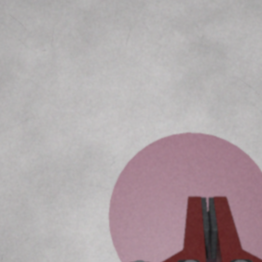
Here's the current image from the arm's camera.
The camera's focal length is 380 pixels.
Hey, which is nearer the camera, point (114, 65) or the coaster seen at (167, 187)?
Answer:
It's the coaster seen at (167, 187).
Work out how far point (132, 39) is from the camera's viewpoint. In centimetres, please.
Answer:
Maybe 29.7 cm.
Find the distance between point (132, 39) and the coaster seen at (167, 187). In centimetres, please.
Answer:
12.1 cm or so.
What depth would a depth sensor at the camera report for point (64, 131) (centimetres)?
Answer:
It's roughly 27.4 cm from the lens.
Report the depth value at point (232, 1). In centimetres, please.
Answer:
Point (232, 1) sits about 30.0 cm away.
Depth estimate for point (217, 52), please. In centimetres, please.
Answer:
Point (217, 52) sits about 28.3 cm away.
